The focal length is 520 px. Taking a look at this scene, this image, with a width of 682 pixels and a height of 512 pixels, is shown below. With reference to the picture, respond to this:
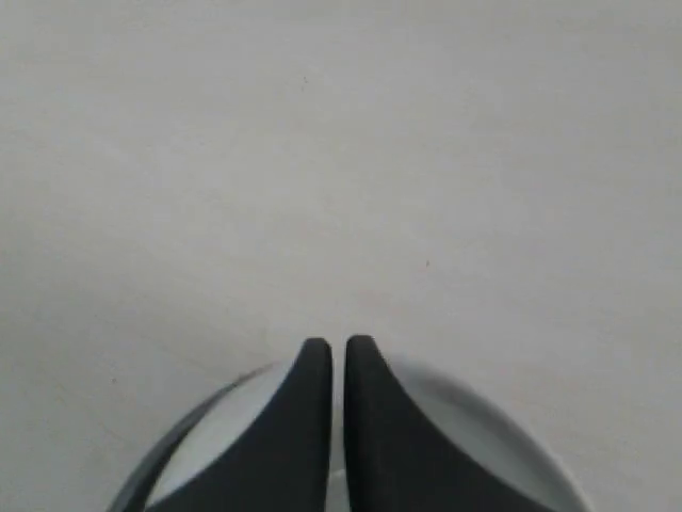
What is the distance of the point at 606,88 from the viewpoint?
27.5 centimetres

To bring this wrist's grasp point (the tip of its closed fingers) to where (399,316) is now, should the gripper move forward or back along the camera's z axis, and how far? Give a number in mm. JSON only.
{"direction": "forward", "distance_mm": 119}

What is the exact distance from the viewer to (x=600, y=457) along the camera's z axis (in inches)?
7.72

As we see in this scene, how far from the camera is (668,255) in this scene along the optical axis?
22.7 cm

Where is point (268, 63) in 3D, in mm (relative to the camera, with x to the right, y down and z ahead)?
(-47, -111, 343)

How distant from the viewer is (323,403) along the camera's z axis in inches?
3.44

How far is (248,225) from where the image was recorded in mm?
283

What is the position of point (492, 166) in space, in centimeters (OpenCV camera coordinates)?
(7.8, -3.4, 26.7)

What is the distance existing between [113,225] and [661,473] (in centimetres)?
28.6

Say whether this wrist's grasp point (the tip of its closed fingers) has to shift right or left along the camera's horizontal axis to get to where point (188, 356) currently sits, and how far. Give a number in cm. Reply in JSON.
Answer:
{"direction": "left", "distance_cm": 7.2}

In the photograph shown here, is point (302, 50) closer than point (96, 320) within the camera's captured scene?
No

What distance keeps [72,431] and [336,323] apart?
0.433 feet

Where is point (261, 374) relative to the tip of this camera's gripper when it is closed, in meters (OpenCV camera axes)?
(-0.033, 0.029, 0.108)

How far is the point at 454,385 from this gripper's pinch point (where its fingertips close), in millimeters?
115

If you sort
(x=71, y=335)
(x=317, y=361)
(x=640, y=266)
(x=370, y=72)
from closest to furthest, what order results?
(x=317, y=361)
(x=640, y=266)
(x=71, y=335)
(x=370, y=72)

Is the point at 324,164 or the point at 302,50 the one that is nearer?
the point at 324,164

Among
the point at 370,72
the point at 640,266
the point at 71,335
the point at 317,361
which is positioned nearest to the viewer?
the point at 317,361

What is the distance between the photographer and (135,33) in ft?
1.287

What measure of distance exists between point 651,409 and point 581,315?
0.042 meters

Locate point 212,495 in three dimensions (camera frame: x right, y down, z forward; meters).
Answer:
(-0.015, 0.030, 0.061)

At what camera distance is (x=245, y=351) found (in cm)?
24.8

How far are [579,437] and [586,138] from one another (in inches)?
5.64

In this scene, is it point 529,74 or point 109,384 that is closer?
point 109,384

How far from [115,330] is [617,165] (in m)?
0.260

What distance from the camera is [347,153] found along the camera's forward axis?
0.959ft

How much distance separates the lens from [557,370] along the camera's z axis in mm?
214

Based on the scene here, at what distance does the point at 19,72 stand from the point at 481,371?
396 millimetres
